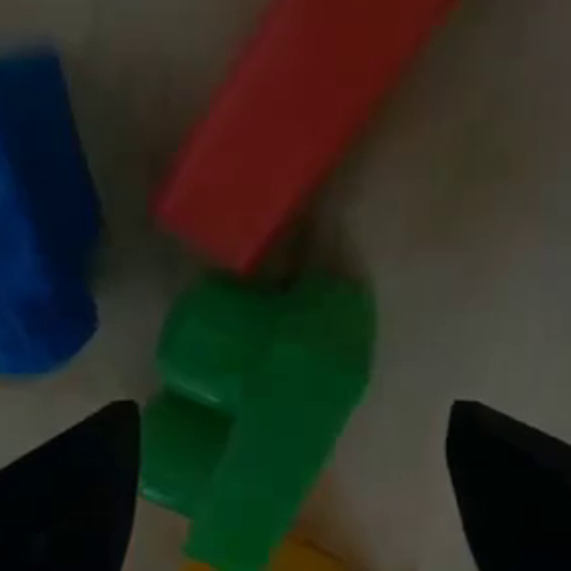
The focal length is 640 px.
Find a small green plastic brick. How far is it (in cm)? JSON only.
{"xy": [261, 407], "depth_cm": 12.6}
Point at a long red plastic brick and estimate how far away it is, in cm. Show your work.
Position in the image: (301, 89)
Endpoints: (247, 39), (366, 127)
Apparent span = √((366 - 247)² + (127 - 39)²) = 148 px
True span ≈ 2.6 cm
Depth = focal length · true span / apparent span = 640 · 2.6 / 148 = 11.2 cm
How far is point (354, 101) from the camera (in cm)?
11.3
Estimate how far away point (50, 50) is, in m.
0.12
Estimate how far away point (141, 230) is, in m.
0.14
